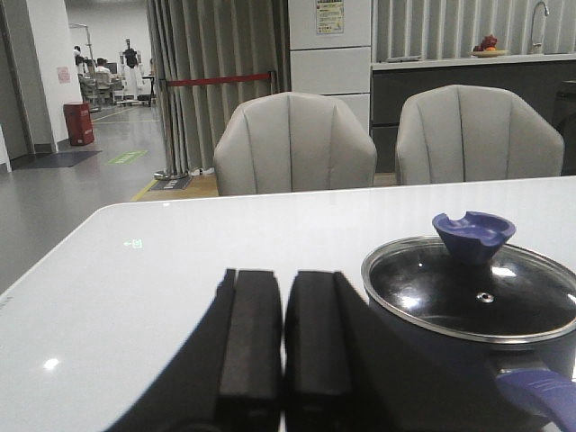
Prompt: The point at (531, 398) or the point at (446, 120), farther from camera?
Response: The point at (446, 120).

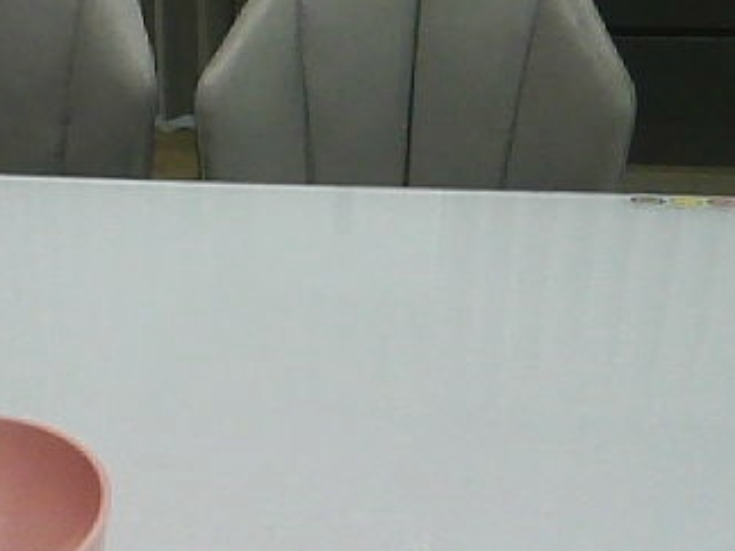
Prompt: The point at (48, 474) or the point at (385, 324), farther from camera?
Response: The point at (385, 324).

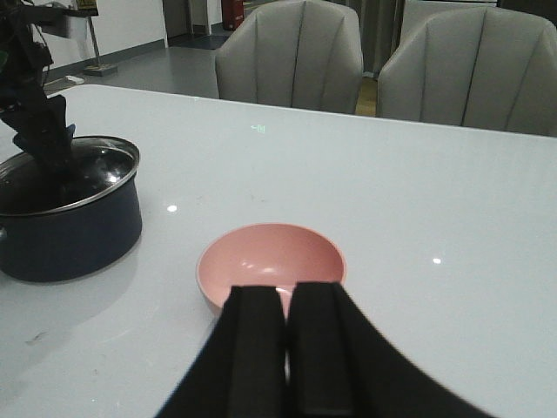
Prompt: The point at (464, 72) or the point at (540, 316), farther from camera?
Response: The point at (464, 72).

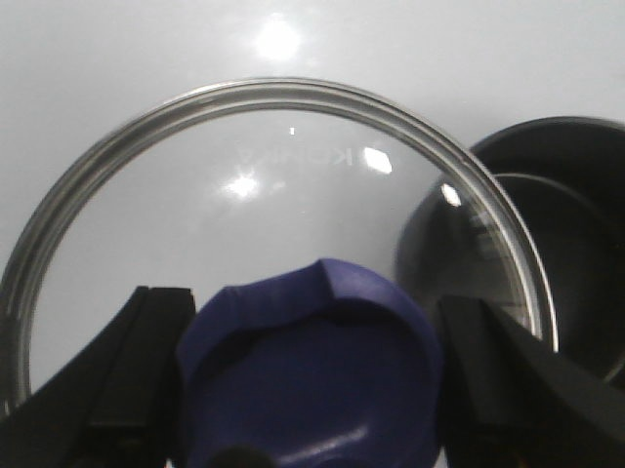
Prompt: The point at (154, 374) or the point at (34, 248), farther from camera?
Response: The point at (34, 248).

